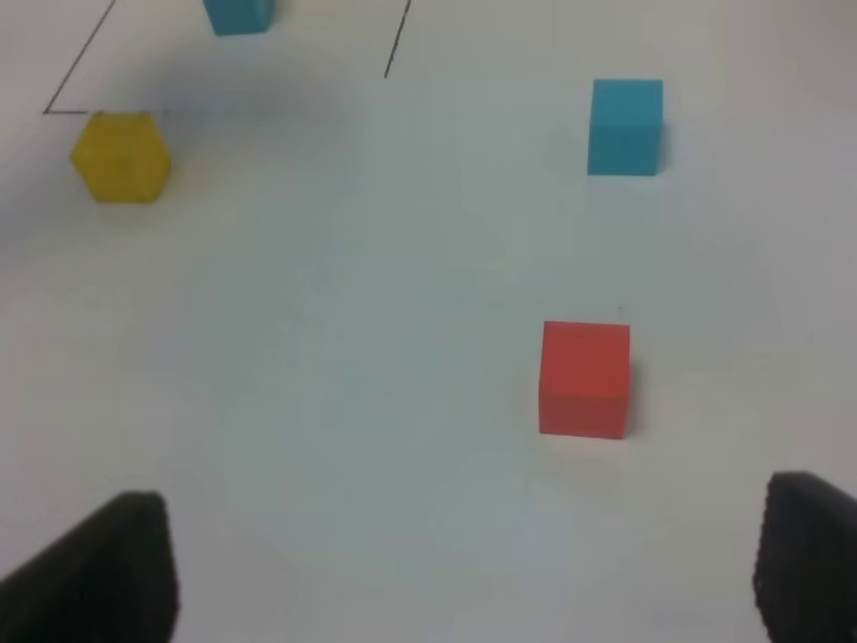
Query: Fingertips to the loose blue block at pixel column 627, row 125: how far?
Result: about 0.391 m
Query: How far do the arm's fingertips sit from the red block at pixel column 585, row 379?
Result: about 0.259 m
